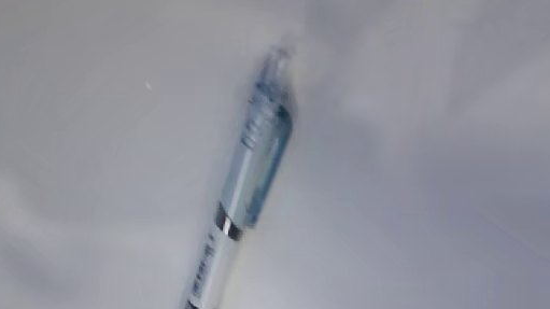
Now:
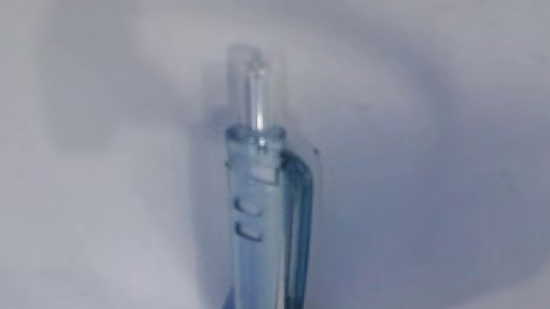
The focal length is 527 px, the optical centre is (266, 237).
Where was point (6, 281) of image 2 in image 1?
[154, 222]
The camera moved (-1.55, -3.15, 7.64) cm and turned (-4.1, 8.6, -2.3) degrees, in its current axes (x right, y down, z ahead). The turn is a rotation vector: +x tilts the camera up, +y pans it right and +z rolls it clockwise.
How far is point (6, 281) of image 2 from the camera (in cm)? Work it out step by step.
Match in image 1: (154, 222)
Lens distortion: small
Corrected for the turn = (154, 222) rotated by (4.1, -8.6, 2.3) degrees = (69, 176)
Disparity in y = 176 - 281 = -105 px
Pixels from centre = 176 - 237 = -61 px
Depth = (focal length · move down - pixels from centre · move ahead) / disparity = (527 · (-3.15) - (-61) · 7.64) / (-105) = (-1660.05 - (-466.04)) / (-105) = -1194.01 / (-105) = 11.4 cm
